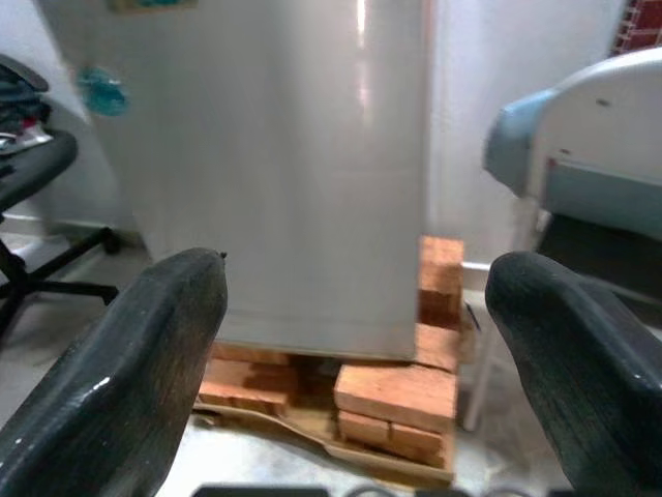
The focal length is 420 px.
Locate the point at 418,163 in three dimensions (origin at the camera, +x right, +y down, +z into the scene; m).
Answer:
(0.103, -0.104, 0.515)

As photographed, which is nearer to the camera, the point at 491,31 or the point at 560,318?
the point at 560,318

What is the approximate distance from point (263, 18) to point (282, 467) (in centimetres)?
81.4

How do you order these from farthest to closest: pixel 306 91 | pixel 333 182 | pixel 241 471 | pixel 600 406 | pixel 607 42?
pixel 241 471
pixel 607 42
pixel 333 182
pixel 306 91
pixel 600 406

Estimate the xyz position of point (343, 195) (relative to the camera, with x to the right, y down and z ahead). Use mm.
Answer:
(13, -70, 562)

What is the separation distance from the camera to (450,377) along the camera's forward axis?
2.513 feet

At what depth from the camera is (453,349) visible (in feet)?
2.656

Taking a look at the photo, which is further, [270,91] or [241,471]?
[241,471]

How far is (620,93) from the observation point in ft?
1.345

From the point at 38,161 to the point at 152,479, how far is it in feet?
3.988

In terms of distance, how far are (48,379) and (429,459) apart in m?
0.861

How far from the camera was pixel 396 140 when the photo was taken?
1.638 ft

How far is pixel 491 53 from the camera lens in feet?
2.693

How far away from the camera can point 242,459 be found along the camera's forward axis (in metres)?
0.886

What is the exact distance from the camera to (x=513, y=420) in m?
0.891

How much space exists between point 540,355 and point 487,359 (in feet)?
2.517

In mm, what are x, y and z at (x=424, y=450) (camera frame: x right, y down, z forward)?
(170, 382, 790)

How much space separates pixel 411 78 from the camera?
450 mm

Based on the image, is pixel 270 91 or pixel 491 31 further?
pixel 491 31

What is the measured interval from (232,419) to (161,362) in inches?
38.67

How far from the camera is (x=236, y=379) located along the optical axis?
954 millimetres

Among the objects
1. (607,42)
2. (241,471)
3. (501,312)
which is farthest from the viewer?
(241,471)

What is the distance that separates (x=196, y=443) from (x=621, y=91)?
97.1 centimetres
